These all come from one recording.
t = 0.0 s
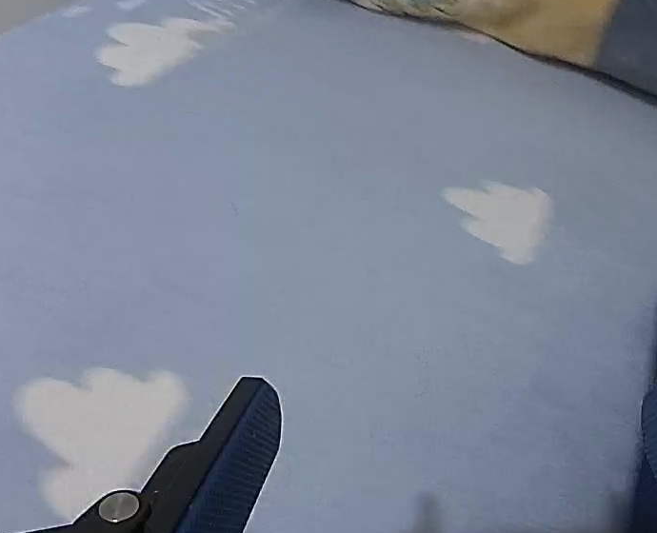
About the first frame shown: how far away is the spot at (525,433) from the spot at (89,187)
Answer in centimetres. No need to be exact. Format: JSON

{"answer_cm": 33}

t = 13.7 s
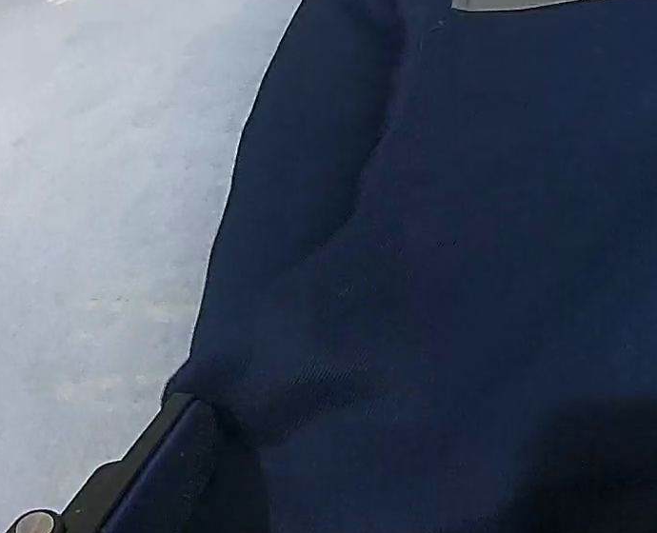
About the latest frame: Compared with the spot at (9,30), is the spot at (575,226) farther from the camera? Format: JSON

{"answer": false}

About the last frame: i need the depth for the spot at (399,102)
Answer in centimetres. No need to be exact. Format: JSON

{"answer_cm": 16}

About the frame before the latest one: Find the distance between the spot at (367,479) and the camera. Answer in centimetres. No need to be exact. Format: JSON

{"answer_cm": 27}

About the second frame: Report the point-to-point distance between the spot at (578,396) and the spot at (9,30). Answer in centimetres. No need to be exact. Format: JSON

{"answer_cm": 56}

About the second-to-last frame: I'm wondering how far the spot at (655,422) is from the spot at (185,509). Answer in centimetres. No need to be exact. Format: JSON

{"answer_cm": 9}

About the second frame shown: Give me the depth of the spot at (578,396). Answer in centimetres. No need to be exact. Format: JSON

{"answer_cm": 10}

